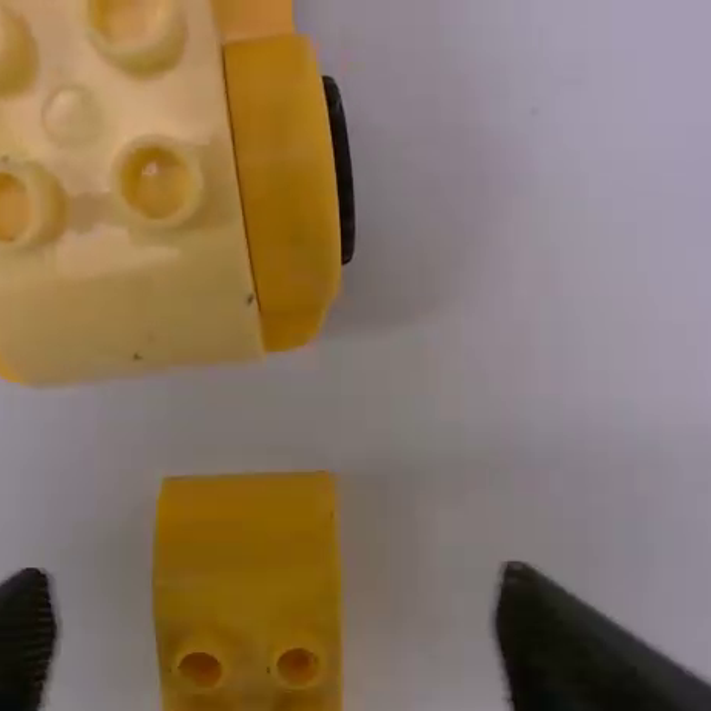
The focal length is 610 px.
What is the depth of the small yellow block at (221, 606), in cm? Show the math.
True size ≈ 3.0 cm
Edges: (153, 606), (340, 606)
Size in the image = 340 − 153 = 187 px
Distance = focal length × true size / size in the image = 610 × 3.0 / 187 = 9.8 cm
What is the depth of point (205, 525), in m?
0.10
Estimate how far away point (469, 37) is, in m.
0.09
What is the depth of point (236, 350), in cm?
7.6
